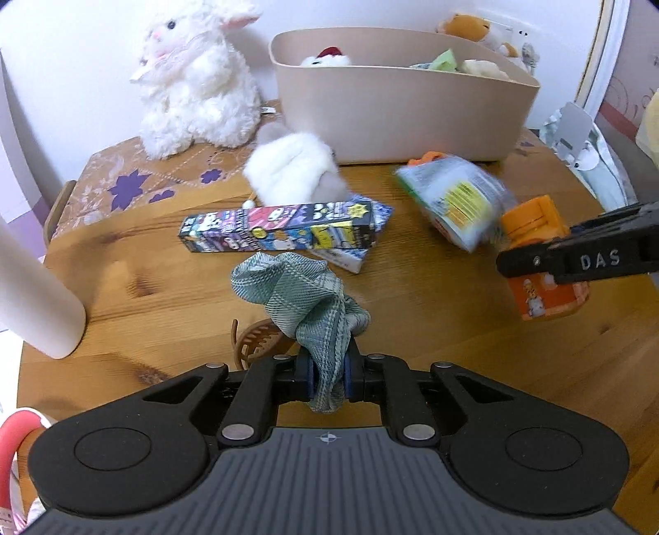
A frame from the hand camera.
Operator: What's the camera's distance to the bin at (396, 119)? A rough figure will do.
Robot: 25 centimeters.
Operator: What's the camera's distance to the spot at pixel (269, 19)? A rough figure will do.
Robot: 32 centimeters.
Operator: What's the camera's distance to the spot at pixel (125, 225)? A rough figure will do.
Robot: 28 centimeters.
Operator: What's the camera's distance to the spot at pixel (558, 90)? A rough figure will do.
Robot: 48 centimeters.
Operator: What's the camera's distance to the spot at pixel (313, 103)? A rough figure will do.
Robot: 23 centimeters.
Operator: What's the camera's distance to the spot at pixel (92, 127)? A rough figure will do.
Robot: 35 centimeters.
